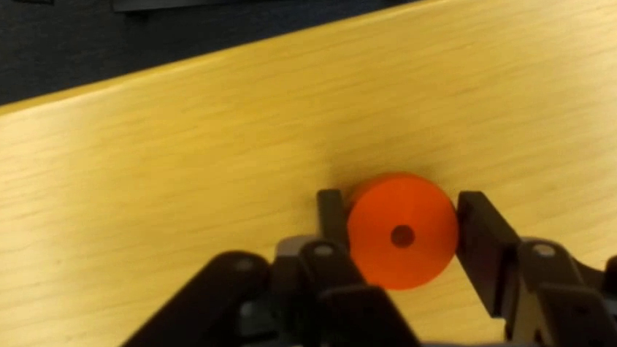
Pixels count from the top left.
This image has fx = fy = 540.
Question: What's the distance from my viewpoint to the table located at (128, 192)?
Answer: 17.8 cm

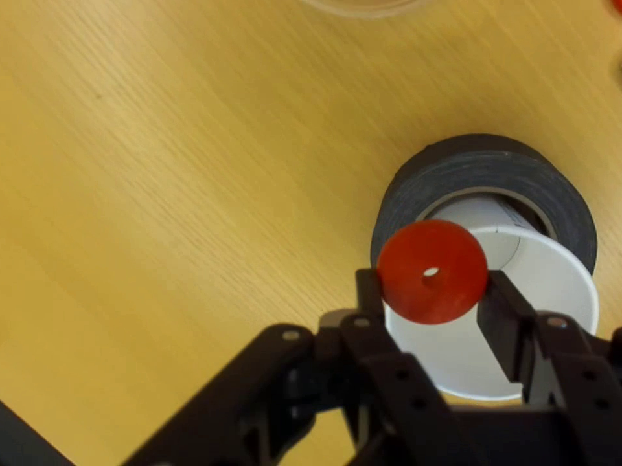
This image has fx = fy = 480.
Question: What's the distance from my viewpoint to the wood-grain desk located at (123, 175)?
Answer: 34.4 cm

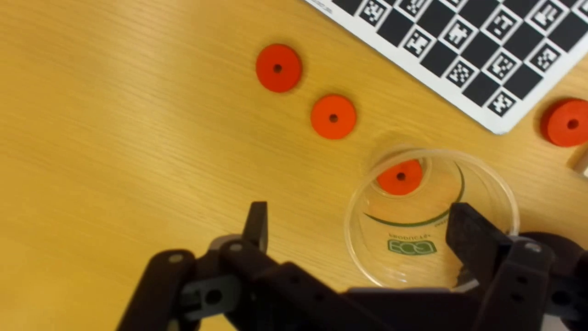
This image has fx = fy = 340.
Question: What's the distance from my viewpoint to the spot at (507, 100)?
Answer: 25.6 cm

